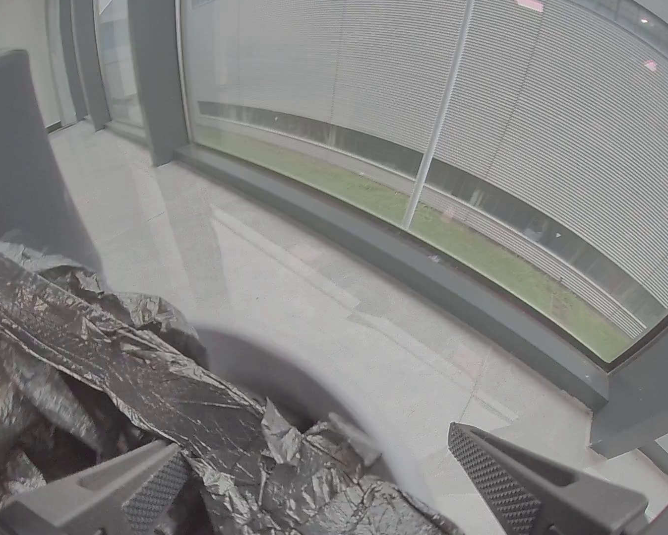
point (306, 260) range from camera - 50.8 cm
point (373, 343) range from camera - 38.9 cm
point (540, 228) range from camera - 36.5 cm
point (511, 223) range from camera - 39.5 cm
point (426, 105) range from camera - 39.4 cm
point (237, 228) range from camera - 55.9 cm
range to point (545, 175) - 32.6 cm
